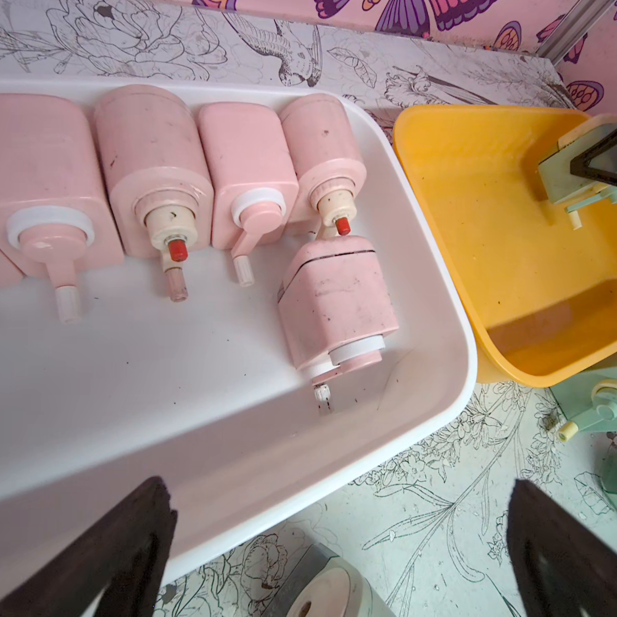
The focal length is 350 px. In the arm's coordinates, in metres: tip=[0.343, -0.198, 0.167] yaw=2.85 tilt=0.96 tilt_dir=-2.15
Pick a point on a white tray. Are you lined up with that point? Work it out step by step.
White tray: pixel (130, 384)
Spot straight below the gripper: (272, 487)
Offset right in the image ≈ -0.082 m
Offset up in the image ≈ 0.054 m
Image right, in the arm's axes = (cos(yaw), sin(yaw)) = (cos(2.85), sin(2.85)) = (-0.958, 0.287)
Image up, in the arm's axes = (-sin(yaw), cos(yaw)) = (-0.287, -0.958)
Move = offset right × image right + offset up × image up = -0.082 × (-0.958, 0.287) + 0.054 × (-0.287, -0.958) = (0.063, -0.075) m
New position = tip + move = (0.343, -0.198) + (0.063, -0.075) = (0.406, -0.273) m
Distance to move = √(0.063² + (-0.075)²) = 0.098 m
Lined up (within 0.02 m)? 0.098 ≥ 0.02, so no
